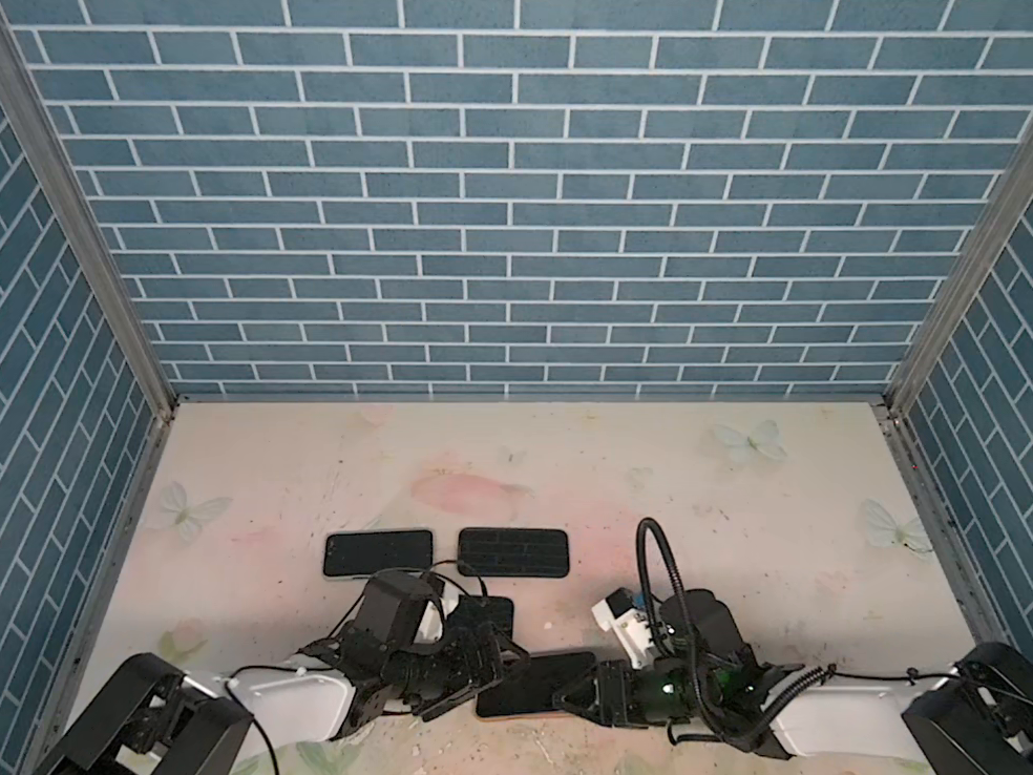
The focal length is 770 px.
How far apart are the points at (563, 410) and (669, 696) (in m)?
0.55
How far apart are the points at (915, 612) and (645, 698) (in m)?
0.45
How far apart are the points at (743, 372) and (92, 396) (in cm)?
97.1
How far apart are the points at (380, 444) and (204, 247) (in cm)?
36.8
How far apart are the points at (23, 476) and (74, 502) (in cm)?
11.0
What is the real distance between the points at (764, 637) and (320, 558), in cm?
58.7
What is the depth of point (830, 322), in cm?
116.5
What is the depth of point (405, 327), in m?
1.17
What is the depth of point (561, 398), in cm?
125.5
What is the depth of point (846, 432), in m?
1.22
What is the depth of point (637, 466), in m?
1.16
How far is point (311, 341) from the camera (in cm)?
119.6
